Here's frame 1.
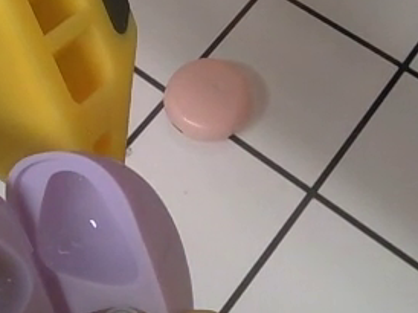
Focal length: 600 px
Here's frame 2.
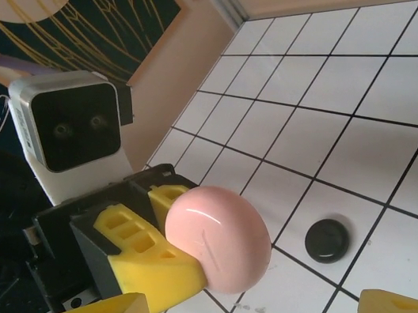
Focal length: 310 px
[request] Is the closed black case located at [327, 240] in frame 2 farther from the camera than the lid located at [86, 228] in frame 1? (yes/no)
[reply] Yes
